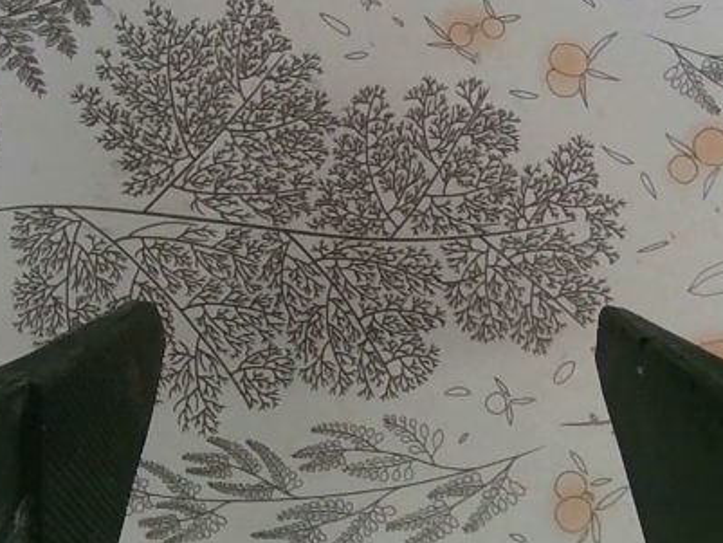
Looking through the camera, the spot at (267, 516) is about 0.180 metres away.
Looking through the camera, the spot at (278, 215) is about 0.179 metres away.
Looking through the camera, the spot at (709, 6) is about 0.192 metres away.
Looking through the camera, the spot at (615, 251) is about 0.190 metres away.
